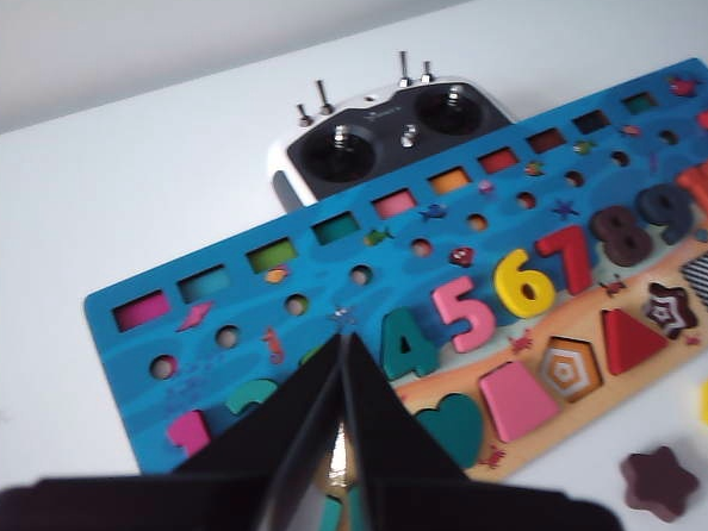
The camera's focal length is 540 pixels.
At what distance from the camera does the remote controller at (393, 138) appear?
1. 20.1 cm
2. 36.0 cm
2.
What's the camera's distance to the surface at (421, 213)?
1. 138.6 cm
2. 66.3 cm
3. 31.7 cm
3.
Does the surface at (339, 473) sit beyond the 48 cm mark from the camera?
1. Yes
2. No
2.
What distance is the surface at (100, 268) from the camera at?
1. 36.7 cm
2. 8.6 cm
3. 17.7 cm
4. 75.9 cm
1.
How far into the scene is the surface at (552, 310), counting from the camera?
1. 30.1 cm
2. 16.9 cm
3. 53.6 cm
1.
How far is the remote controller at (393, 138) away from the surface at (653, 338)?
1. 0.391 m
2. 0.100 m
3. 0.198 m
3.
